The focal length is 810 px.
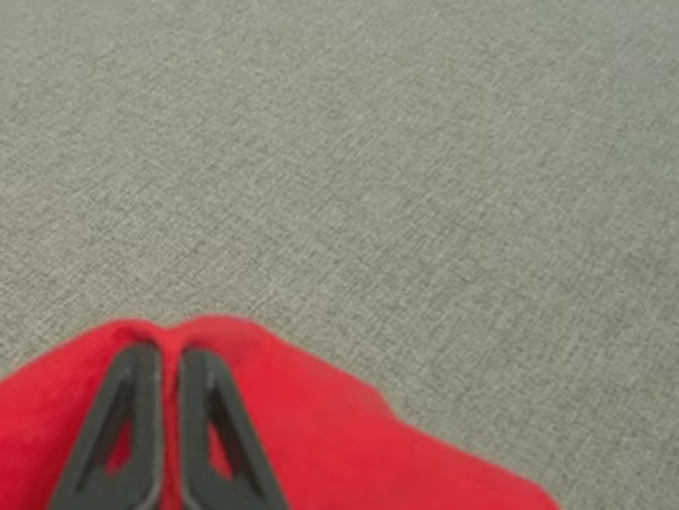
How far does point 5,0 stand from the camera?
0.353 meters

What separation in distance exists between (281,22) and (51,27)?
0.102 metres

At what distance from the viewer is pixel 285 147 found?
0.989 feet

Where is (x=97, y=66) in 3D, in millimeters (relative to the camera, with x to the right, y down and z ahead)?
(-98, -78, 324)

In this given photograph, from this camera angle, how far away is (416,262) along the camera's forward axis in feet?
0.885

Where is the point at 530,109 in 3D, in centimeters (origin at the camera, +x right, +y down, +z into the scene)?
(7.1, -5.6, 34.5)

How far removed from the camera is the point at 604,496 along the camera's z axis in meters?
0.225

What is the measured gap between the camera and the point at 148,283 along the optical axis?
0.793 feet

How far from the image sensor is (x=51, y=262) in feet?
0.791

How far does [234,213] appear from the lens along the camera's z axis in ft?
0.890

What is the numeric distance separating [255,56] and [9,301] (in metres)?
0.165

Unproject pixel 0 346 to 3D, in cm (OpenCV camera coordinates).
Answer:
(-9.6, 2.6, 21.4)

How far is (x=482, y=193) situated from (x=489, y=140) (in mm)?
31

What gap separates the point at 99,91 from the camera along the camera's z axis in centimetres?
31.0

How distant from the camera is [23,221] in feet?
0.827
